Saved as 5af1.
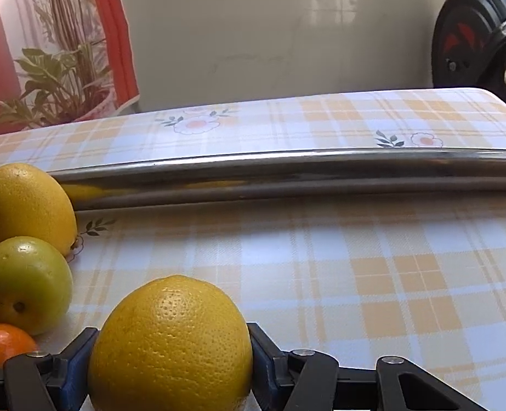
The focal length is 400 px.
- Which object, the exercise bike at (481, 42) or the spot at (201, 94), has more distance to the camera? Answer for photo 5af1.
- The spot at (201, 94).
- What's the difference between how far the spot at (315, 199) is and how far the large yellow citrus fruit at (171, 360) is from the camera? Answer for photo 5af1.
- 14.8 centimetres.
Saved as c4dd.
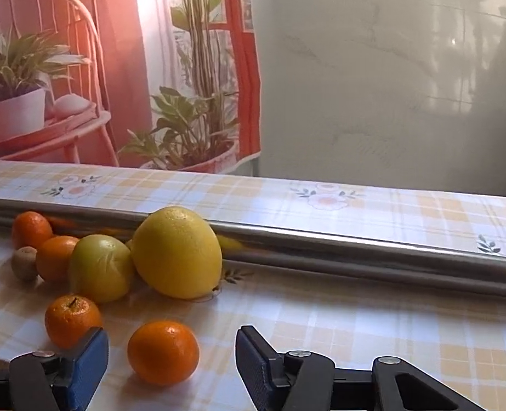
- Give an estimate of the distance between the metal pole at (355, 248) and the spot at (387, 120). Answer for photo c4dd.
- 111.3 centimetres.
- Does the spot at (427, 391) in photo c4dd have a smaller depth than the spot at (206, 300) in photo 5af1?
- Yes.
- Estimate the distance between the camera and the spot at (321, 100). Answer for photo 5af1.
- 36.8 centimetres.
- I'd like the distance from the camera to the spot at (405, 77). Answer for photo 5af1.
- 131.2 centimetres.
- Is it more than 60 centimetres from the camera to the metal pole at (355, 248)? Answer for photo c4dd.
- No.
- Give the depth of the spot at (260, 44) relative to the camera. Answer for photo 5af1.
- 122.8 centimetres.
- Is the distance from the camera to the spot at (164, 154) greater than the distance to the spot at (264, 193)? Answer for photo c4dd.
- Yes.
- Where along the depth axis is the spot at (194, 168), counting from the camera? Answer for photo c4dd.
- 108.0 centimetres.
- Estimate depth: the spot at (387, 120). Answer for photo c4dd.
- 126.8 centimetres.
